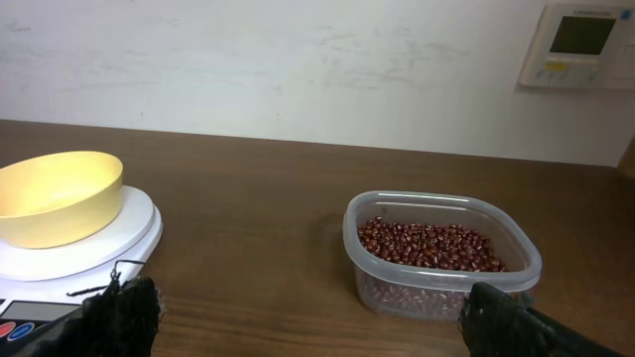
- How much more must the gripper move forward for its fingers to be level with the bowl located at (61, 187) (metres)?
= 0.24
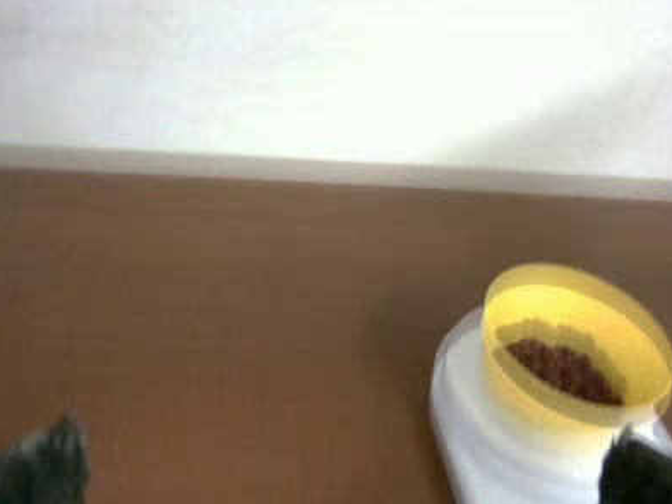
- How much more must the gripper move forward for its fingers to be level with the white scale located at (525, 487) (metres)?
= 0.17
